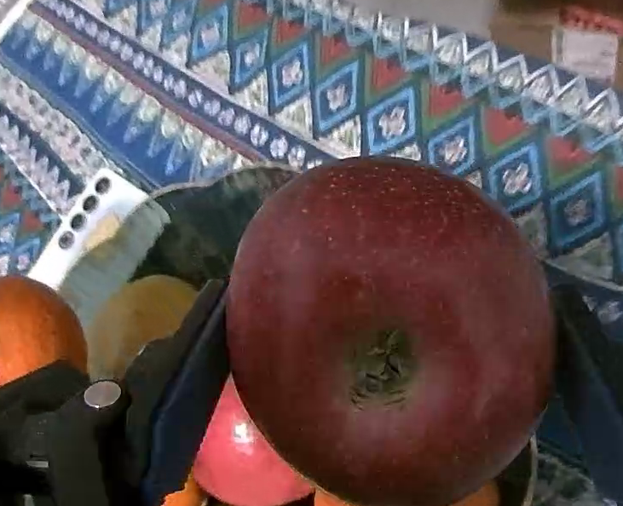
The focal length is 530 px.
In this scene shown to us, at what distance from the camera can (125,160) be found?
0.335 meters

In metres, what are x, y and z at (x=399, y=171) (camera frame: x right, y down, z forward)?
(0.016, -0.015, 0.096)

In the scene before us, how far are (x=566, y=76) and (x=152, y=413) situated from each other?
0.247m

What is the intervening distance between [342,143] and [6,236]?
26.2 cm

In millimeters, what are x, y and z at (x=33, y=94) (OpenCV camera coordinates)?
(-232, -116, 374)

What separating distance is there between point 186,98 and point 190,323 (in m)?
0.257

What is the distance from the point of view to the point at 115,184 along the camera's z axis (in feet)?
1.067

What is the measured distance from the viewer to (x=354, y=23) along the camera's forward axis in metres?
0.281

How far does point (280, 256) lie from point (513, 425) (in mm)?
50

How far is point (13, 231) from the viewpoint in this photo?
1.142 feet

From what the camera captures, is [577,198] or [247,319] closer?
[247,319]

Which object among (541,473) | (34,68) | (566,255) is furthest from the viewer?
(34,68)

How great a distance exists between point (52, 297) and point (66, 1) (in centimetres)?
33.5

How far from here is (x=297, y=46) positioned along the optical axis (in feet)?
0.967

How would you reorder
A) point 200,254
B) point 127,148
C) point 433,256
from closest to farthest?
1. point 433,256
2. point 200,254
3. point 127,148

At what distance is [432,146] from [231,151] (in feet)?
0.396

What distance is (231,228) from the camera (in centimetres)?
28.7

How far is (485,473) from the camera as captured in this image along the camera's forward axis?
3.34 inches

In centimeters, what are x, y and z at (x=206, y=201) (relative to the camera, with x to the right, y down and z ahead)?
(-5.7, -2.7, 28.3)

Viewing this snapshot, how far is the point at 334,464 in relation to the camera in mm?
85

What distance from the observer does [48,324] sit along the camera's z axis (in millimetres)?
141

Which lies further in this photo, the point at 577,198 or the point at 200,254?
the point at 200,254

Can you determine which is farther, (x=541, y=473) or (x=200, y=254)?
(x=200, y=254)
